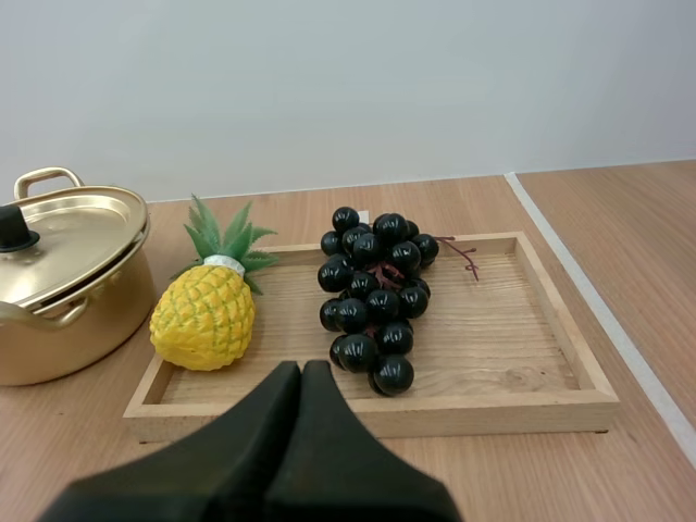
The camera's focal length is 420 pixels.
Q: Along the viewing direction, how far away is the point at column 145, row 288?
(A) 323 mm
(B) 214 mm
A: A
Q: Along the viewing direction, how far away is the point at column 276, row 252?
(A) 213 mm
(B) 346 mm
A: B
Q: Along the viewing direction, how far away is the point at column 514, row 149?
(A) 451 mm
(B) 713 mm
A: A
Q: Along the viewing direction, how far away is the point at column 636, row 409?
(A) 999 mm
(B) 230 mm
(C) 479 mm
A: B
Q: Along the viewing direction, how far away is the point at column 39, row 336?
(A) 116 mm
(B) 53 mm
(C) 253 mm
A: C
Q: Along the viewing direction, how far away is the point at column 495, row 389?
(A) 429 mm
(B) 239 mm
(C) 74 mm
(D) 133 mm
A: B
